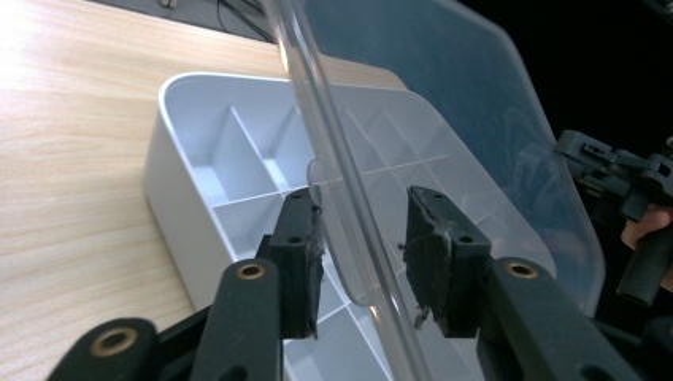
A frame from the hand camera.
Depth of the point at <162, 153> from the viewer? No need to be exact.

18 cm

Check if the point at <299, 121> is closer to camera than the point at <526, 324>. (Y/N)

N

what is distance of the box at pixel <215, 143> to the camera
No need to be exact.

25 cm

